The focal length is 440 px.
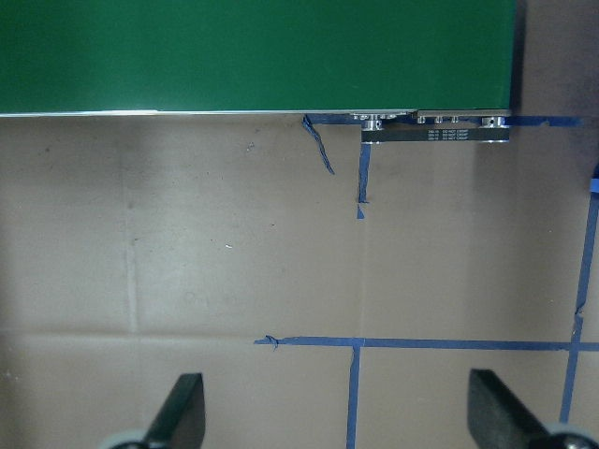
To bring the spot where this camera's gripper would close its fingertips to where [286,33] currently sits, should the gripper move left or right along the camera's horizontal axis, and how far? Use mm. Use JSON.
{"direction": "left", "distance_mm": 24}

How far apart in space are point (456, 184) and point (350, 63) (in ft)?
0.567

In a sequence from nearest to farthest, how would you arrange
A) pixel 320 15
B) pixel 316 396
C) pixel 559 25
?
pixel 320 15 → pixel 559 25 → pixel 316 396

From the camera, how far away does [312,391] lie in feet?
1.607

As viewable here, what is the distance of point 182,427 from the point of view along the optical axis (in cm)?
12.0

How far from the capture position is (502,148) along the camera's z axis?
439 mm

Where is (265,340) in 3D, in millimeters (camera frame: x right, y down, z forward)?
(-40, 128, 481)

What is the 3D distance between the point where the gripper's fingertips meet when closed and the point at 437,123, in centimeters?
28.0

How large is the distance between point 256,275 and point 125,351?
0.569 ft

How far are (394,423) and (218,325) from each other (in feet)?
0.749

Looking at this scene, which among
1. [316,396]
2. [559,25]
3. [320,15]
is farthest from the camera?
[316,396]

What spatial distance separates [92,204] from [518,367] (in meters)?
0.494

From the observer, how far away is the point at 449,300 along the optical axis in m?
0.468

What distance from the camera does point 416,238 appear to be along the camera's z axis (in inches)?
18.00

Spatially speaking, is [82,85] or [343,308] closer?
[82,85]

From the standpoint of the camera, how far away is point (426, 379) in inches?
19.04

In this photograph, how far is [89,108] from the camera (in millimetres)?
371

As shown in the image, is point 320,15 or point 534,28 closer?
point 320,15

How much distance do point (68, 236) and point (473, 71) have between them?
42.9 centimetres

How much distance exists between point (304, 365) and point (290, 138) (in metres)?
0.248

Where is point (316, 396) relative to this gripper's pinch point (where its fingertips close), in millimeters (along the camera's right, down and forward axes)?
(6, 136, 330)

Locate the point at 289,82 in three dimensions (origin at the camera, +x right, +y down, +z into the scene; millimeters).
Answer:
(-10, -119, 365)

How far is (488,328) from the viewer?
47.2 centimetres

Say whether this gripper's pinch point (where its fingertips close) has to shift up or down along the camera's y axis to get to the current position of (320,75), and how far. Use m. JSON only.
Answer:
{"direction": "up", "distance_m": 0.182}

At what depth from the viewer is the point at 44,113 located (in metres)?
0.373

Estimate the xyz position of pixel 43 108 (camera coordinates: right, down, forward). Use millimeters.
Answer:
(-221, -100, 372)
